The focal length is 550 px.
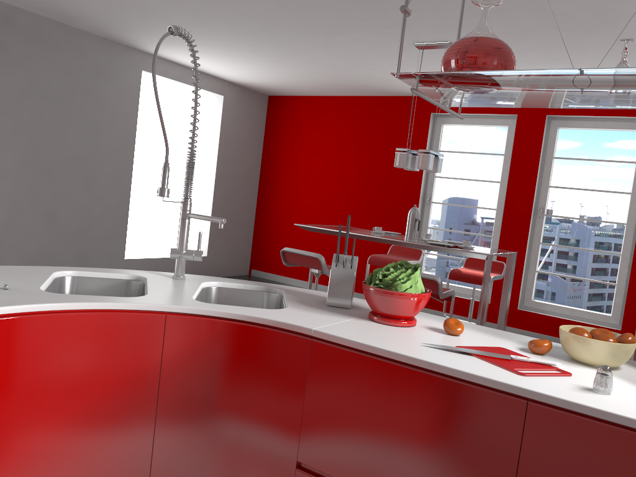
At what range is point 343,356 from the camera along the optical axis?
5.01ft

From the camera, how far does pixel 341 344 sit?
155 cm

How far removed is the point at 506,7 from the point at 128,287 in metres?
2.92

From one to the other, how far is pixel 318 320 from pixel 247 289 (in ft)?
1.82

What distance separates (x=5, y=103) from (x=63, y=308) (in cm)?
418

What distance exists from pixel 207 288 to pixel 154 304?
0.48 metres

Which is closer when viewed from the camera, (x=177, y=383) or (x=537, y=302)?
(x=177, y=383)

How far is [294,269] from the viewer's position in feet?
25.0

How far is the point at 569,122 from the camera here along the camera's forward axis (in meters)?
5.82

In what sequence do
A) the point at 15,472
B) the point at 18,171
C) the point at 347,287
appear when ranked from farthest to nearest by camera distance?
1. the point at 18,171
2. the point at 347,287
3. the point at 15,472

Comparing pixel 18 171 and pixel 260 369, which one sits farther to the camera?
pixel 18 171

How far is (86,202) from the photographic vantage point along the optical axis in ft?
18.7

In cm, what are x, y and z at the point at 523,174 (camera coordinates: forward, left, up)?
(597, -223, 70)

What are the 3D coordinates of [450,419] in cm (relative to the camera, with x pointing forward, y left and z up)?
(136, -33, -45)

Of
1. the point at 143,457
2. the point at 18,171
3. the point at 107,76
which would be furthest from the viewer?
the point at 107,76

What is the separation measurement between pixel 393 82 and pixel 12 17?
3.74 meters

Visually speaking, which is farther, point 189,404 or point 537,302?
point 537,302

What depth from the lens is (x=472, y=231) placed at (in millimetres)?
6401

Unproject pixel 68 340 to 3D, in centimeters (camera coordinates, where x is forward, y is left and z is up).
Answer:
(156, 71, -29)

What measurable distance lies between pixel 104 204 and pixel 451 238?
3944mm

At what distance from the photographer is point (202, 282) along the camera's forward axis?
2.12m

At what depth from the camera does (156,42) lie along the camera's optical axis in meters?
5.55

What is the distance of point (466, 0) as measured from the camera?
3.49 metres
